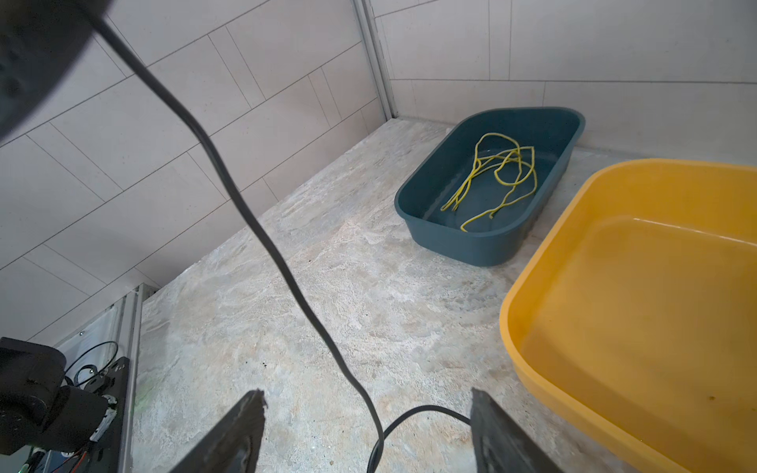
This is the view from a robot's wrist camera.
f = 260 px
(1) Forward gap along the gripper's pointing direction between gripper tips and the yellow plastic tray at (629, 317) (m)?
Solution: 0.120 m
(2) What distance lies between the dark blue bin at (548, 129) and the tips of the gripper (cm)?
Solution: 43.4 cm
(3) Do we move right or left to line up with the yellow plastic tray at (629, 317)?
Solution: Right
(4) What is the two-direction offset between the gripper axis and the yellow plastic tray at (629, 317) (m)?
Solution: Right: 0.235 m, then down: 0.063 m
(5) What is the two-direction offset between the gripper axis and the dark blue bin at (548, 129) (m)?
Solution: Right: 0.261 m, then up: 0.067 m
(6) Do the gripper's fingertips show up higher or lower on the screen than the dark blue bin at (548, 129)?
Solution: Lower
